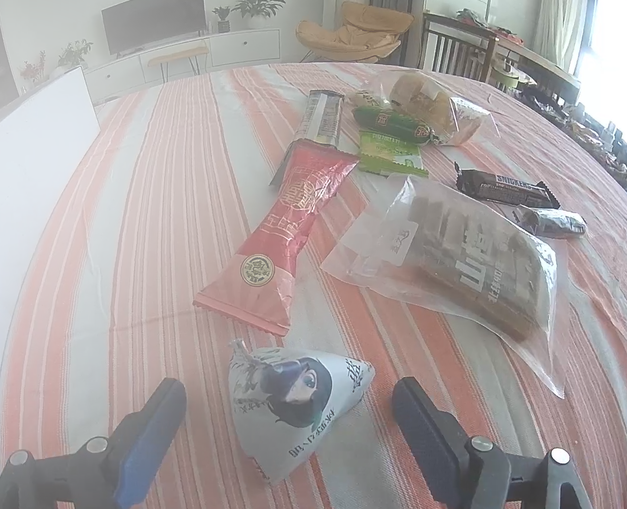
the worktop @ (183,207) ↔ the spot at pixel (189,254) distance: 4.6 cm
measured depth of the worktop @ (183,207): 18.7 cm
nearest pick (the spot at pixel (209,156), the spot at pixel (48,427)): The spot at pixel (48,427)
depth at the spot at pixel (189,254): 15.9 cm
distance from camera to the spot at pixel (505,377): 11.8 cm
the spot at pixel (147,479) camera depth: 6.0 cm
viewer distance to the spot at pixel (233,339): 12.6 cm
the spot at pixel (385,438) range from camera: 10.0 cm
